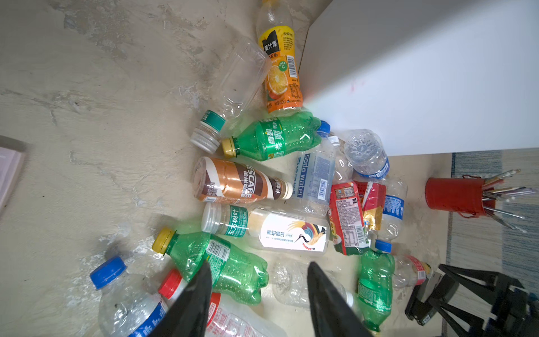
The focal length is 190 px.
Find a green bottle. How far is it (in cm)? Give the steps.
Location: (240, 275)
Edge pixels: (156, 239), (266, 285)
Apparent span = √((266 − 156)² + (285 − 239)²) = 119 px
Real span ≈ 15.7 cm
Distance from the camera = focal length × real span / apparent span = 190 × 15.7 / 119 = 25.1 cm
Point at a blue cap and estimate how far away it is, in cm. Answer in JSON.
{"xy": [111, 269], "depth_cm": 21.4}
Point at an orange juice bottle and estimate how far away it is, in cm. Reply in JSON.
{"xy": [274, 21], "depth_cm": 30.5}
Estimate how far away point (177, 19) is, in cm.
29.5
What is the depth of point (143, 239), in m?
0.259
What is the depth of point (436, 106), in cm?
23.8
